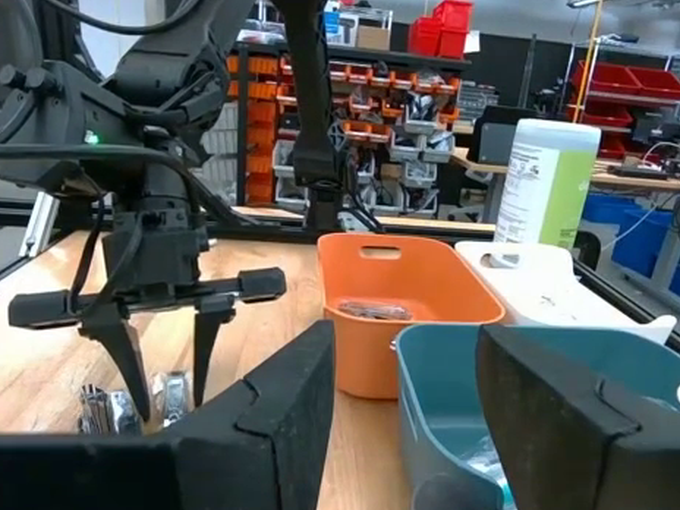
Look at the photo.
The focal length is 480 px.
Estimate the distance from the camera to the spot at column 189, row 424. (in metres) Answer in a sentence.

From where the picture was taken, the spot at column 189, row 424 is about 0.062 meters away.

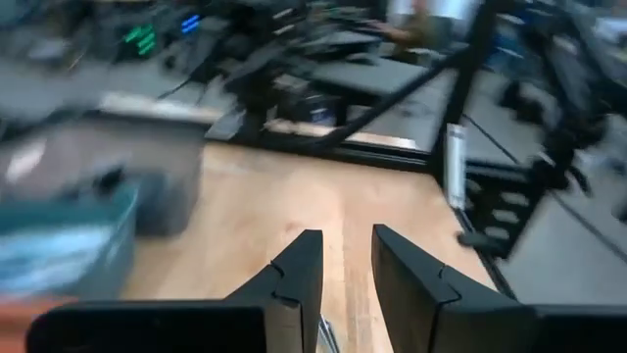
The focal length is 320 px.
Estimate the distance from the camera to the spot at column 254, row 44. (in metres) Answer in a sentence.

From where the picture was taken, the spot at column 254, row 44 is about 0.382 meters away.

